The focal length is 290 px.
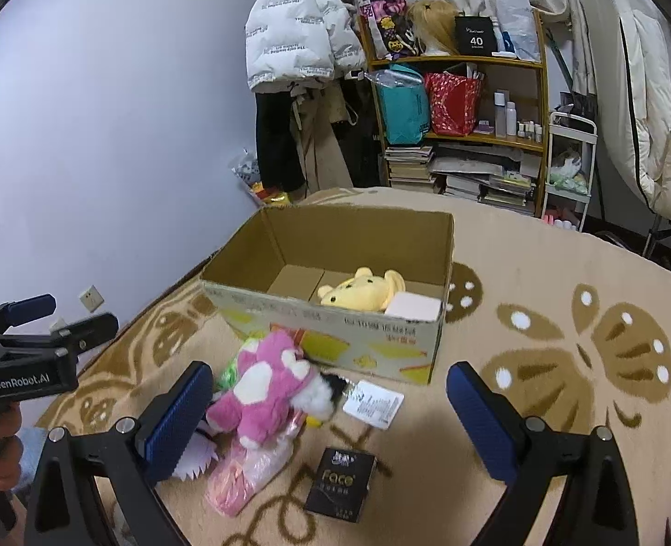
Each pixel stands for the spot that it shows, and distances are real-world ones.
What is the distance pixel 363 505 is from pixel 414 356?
0.140 meters

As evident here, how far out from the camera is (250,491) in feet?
0.625

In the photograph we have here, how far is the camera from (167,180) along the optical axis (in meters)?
1.004

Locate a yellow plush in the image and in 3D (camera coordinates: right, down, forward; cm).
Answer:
(360, 293), at (2.8, 2.2, 31.2)

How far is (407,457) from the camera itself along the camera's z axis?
210 mm

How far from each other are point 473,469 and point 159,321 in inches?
19.20

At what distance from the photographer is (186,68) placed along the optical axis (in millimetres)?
870

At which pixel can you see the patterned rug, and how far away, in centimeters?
[539, 263], 35.4 centimeters

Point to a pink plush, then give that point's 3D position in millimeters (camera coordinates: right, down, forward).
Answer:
(264, 392), at (-61, 102, 225)

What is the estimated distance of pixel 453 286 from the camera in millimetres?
351

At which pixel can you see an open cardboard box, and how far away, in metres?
(331, 332), 0.247 metres

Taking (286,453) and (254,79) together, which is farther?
(254,79)

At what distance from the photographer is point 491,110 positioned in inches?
36.39

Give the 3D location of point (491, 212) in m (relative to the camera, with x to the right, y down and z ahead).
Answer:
(0.302, -0.120, 0.486)

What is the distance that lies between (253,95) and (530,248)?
4.365 feet

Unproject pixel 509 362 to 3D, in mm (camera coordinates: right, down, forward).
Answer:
(186, 93, 253)

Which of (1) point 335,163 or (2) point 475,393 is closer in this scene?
(2) point 475,393

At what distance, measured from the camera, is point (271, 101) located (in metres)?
0.978

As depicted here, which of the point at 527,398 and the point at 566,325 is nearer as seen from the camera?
the point at 527,398

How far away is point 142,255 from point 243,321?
1008 millimetres

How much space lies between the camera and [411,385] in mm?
265
